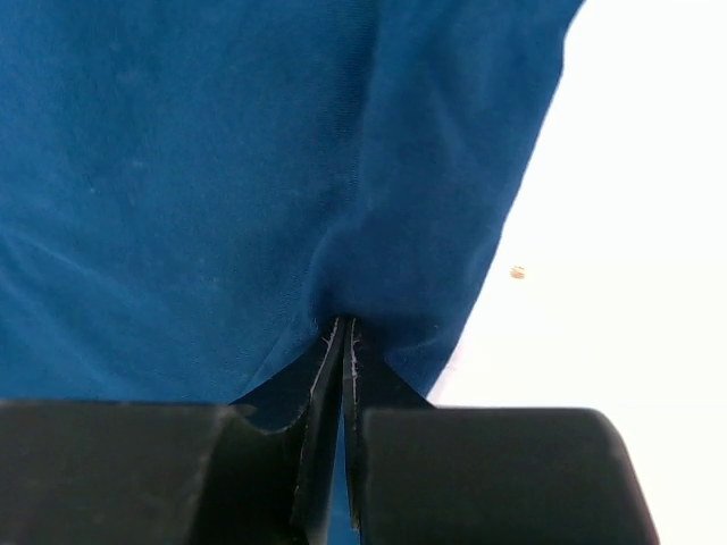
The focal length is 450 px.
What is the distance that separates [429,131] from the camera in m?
0.125

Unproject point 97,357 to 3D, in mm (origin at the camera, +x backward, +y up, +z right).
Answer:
(-171, -30, -104)

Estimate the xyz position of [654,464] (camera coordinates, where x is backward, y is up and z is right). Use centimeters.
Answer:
(-15.0, -6.4, 10.0)

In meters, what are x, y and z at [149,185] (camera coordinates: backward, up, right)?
(-0.143, 0.030, -0.069)

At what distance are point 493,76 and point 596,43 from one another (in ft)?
0.091

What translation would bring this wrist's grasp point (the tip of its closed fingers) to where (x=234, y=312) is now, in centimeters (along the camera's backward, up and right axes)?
(-0.6, 0.5, -3.9)

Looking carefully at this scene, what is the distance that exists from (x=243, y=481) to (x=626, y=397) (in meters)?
0.147

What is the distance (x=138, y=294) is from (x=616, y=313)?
0.160m

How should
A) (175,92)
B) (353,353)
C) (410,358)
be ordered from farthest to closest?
1. (410,358)
2. (175,92)
3. (353,353)

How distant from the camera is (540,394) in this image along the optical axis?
0.150 m

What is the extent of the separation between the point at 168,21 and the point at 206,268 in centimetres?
7.4

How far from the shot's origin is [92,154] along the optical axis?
0.141m

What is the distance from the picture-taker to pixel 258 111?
0.427ft

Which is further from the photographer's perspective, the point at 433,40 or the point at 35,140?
the point at 35,140

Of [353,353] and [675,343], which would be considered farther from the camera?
[675,343]

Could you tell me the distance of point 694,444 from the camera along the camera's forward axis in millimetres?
145

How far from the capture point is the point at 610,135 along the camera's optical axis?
0.121 metres

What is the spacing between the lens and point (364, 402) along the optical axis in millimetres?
81

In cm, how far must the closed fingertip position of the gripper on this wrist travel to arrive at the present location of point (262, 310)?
2.9

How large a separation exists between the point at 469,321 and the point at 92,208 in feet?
0.429

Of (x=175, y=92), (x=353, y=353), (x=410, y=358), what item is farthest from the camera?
(x=410, y=358)

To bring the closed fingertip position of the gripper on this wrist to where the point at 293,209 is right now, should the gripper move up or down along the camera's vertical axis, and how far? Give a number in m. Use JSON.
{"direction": "up", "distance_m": 0.038}

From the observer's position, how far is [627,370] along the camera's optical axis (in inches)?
5.57

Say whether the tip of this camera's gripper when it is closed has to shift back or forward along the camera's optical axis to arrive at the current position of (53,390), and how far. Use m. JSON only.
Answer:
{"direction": "forward", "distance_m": 0.031}

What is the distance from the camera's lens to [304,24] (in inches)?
4.68

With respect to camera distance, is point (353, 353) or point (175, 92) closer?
point (353, 353)

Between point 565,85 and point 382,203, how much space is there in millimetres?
59
